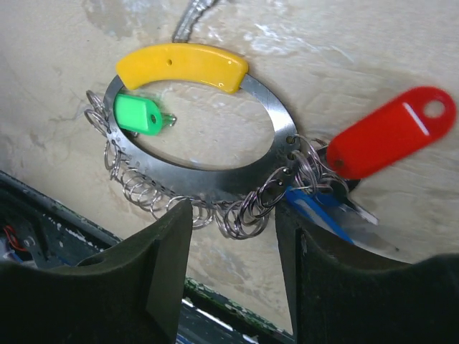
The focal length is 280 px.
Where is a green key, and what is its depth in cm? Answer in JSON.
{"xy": [138, 115], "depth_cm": 16.3}
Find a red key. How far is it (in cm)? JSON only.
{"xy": [391, 133], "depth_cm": 10.6}
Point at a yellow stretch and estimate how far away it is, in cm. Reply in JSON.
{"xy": [183, 64], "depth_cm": 13.6}
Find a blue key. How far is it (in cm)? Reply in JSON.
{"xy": [316, 208], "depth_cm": 13.7}
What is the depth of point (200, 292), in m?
0.241
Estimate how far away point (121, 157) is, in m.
0.197
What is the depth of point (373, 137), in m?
0.110
